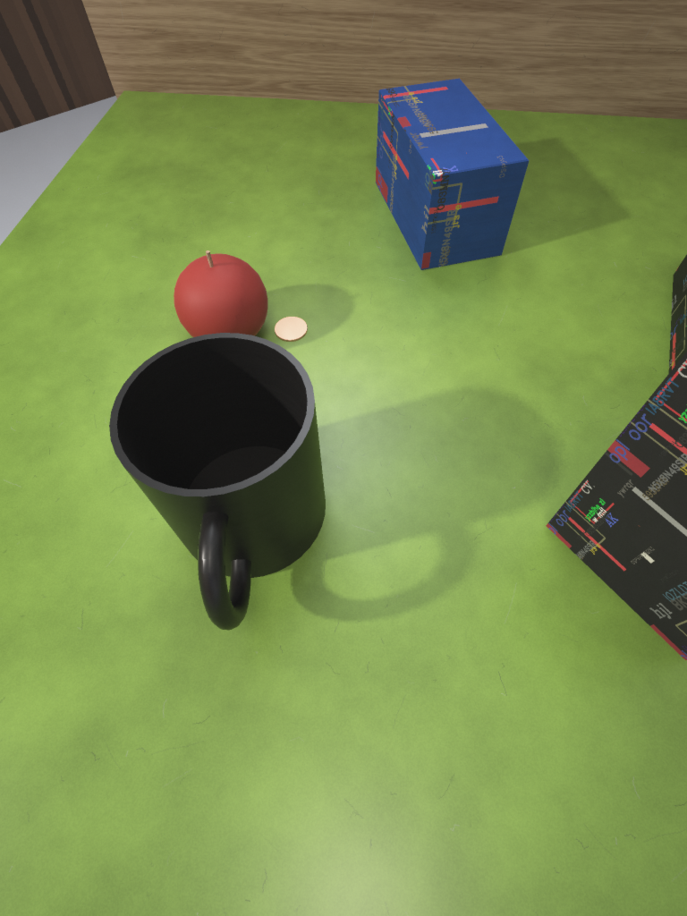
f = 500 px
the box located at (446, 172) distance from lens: 33 cm.
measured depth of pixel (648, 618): 24 cm.
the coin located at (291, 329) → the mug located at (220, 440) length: 11 cm.
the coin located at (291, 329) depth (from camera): 35 cm.
